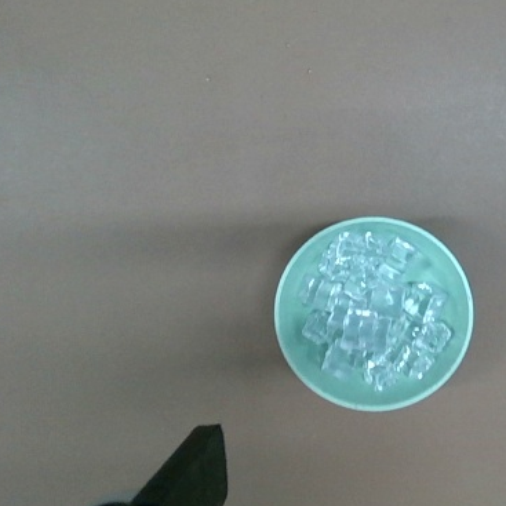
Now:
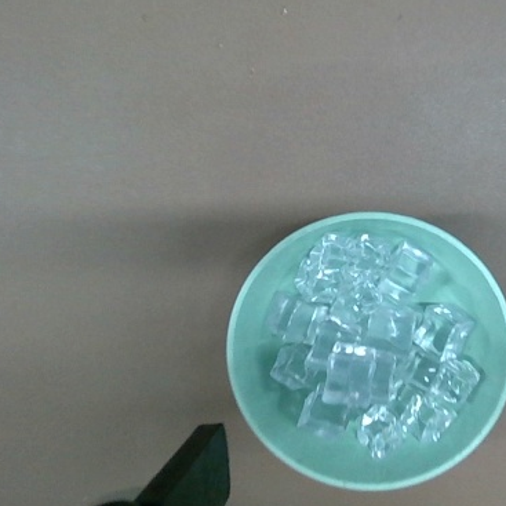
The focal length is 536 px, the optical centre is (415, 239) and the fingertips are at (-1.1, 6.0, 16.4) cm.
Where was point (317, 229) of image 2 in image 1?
[335, 229]
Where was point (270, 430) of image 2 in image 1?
[304, 370]
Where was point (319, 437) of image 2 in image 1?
[336, 377]
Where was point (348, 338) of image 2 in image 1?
[357, 305]
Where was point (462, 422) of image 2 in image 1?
[438, 365]
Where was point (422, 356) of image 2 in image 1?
[410, 319]
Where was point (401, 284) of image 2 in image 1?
[395, 268]
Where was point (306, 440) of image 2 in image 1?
[328, 378]
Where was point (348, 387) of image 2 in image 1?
[358, 339]
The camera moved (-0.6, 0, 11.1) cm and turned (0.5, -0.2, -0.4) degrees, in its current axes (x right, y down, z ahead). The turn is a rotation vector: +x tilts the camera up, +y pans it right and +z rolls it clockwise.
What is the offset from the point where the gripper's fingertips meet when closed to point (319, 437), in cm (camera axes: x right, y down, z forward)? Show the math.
Same point in image 1: (336, 377)
Lens distortion: small
Corrected for the turn = (336, 377) rotated by (-0.5, 0.2, 0.4) degrees = (337, 381)
Disparity in y = 381 - 437 = -56 px
Pixels from centre = 381 - 239 = 142 px
Depth = (focal length * move down - pixels from centre * move ahead) / disparity = (536 * 0 - 142 * 11.1) / (-56) = (0 - 1576.2) / (-56) = -1576.2 / (-56) = 28.1 cm
Right of the camera = (x - centre x) * depth / focal length = (319 - 415) * 28.1 / 536 = -5.0 cm
Down from the camera = (y - centre y) * depth / focal length = (437 - 239) * 28.1 / 536 = 10.4 cm
From the fingertips = (right, down, depth) - fingertips = (-5.0, 10.4, 28.1) - (-1.1, 6.0, 16.4) = (-3.9, 4.4, 11.7) cm
Is that point where the fingertips would close? no
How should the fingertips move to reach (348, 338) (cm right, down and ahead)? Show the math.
Same point in image 1: (357, 305)
Lens distortion: small
Corrected for the turn = (357, 305) rotated by (-0.5, 0.2, 0.4) degrees = (358, 309)
Disparity in y = 309 - 338 = -29 px
Pixels from centre = 309 - 239 = 70 px
Depth = (focal length * move down - pixels from centre * move ahead) / disparity = (536 * 0 - 70 * 11.1) / (-29) = (0 - 777) / (-29) = -777 / (-29) = 26.8 cm
Right of the camera = (x - centre x) * depth / focal length = (348 - 415) * 26.8 / 536 = -3.4 cm
Down from the camera = (y - centre y) * depth / focal length = (338 - 239) * 26.8 / 536 = 5.0 cm
From the fingertips = (right, down, depth) - fingertips = (-3.4, 5.0, 26.8) - (-1.1, 6.0, 16.4) = (-2.3, -1.0, 10.4) cm
Is that point where the fingertips would close? no
